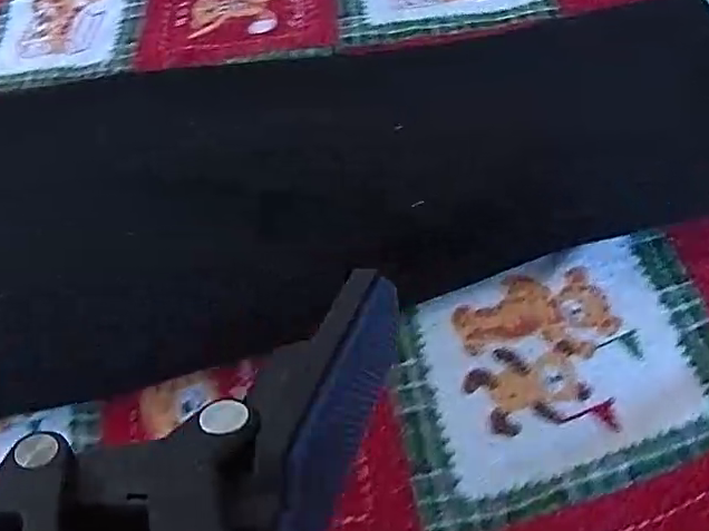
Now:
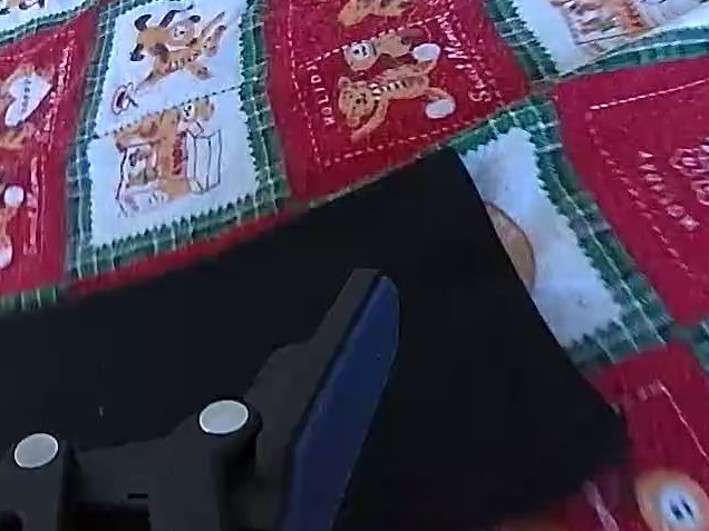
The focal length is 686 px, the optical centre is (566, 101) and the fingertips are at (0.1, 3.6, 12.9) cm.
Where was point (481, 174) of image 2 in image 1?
out of view
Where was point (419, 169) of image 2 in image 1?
[668, 4]
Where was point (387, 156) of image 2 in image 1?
out of view
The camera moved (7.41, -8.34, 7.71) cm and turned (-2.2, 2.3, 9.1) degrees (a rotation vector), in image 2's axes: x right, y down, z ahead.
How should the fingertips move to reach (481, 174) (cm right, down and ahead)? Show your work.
Match in image 1: out of view, so can't triangulate
Depth by eye ≈ 22.3 cm
Right of the camera = (x - centre x) * depth / focal length = (481 - 566) * 22.3 / 686 = -2.8 cm
Down from the camera = (y - centre y) * depth / focal length = (174 - 101) * 22.3 / 686 = 2.4 cm
From the fingertips = (right, down, depth) - fingertips = (-2.8, 2.4, 22.3) - (0.1, 3.6, 12.9) = (-2.9, -1.2, 9.4) cm
Between the fingers? no
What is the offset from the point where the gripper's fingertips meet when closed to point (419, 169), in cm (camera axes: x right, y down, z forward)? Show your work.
Match in image 1: (668, 4)
Lens distortion: small
Without the rotation = (668, 4) rotated by (2.2, -2.3, -9.1) degrees = (622, -35)
Disparity in y = -35 - 169 = -204 px
Pixels from centre = -35 - 101 = -136 px
Depth = (focal length * move down - pixels from centre * move ahead) / disparity = (686 * (-8.34) - (-136) * 7.71) / (-204) = (-5721.24 - (-1048.56)) / (-204) = -4672.68 / (-204) = 22.9 cm
Right of the camera = (x - centre x) * depth / focal length = (419 - 566) * 22.9 / 686 = -4.9 cm
Down from the camera = (y - centre y) * depth / focal length = (169 - 101) * 22.9 / 686 = 2.3 cm
From the fingertips = (right, down, depth) - fingertips = (-4.9, 2.3, 22.9) - (0.1, 3.6, 12.9) = (-5.0, -1.3, 10.0) cm
Between the fingers? no
